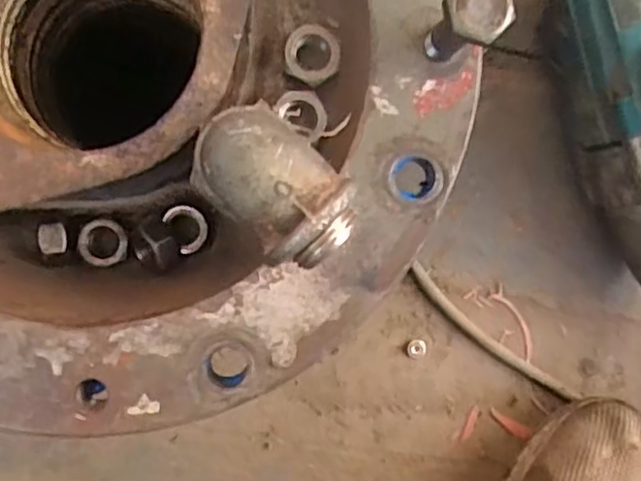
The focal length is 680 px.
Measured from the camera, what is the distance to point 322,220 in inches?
6.15

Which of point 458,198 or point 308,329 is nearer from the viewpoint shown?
point 308,329

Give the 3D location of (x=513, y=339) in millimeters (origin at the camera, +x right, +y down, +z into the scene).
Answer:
(142, 73, 496)

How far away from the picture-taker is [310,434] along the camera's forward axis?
1.594ft

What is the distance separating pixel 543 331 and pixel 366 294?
12.62 inches

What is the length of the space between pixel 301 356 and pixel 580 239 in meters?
0.34

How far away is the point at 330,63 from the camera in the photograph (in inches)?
8.77

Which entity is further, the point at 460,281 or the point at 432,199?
the point at 460,281

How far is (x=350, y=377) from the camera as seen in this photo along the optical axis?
1.605ft

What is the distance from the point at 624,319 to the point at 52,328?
426 mm

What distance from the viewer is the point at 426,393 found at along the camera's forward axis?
0.49 m

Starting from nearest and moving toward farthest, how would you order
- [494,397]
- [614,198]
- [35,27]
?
1. [35,27]
2. [614,198]
3. [494,397]

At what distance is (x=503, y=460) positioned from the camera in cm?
49.6

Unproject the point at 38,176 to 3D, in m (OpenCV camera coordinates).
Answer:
(-0.081, -0.019, 0.194)

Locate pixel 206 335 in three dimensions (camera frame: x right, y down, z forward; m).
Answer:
(-0.037, 0.030, 0.217)

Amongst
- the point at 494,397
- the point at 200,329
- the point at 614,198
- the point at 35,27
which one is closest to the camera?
the point at 200,329

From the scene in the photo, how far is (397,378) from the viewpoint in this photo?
49.1 centimetres

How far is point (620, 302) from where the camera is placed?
503mm

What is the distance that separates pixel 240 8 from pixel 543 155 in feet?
1.12

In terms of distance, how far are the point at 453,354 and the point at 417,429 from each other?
0.06 m

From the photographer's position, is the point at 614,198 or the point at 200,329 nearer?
the point at 200,329

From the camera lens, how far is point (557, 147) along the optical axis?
485mm

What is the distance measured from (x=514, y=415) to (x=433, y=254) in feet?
0.44
